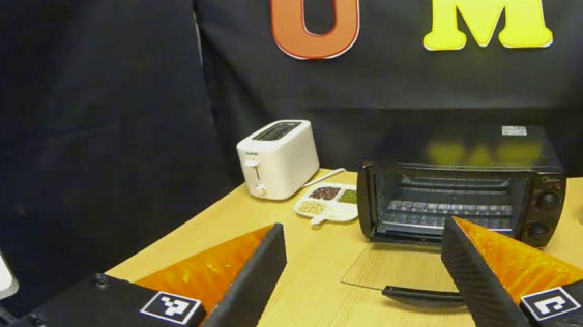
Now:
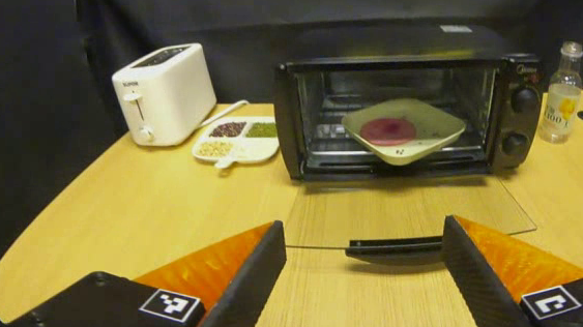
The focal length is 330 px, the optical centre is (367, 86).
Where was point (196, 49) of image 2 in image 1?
[305, 126]
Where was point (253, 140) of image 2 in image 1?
[342, 204]
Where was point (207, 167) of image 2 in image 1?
[304, 220]
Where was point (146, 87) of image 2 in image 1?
[264, 157]
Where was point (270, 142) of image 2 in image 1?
[354, 208]
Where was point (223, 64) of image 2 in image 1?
[327, 137]
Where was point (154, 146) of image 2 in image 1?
[265, 198]
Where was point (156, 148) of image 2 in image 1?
[266, 200]
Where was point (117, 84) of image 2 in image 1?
[240, 151]
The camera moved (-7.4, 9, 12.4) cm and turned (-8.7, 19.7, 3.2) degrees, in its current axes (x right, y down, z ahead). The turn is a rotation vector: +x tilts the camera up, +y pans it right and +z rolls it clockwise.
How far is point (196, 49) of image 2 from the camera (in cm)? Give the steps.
Match in image 1: (305, 126)
Lens distortion: too large to triangulate
Depth by eye ≈ 58.3 cm
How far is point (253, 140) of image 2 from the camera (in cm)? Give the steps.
Match in image 1: (342, 204)
Lens distortion: too large to triangulate
Depth by eye ≈ 49.6 cm
